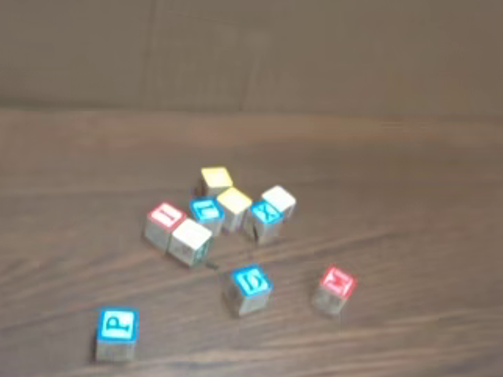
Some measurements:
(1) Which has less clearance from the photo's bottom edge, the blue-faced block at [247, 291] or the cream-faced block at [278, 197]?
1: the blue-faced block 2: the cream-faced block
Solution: 1: the blue-faced block
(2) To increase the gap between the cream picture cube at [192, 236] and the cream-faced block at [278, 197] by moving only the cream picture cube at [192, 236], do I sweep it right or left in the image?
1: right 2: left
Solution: 2: left
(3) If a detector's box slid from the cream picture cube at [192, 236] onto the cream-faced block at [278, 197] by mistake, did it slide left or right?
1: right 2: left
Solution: 1: right
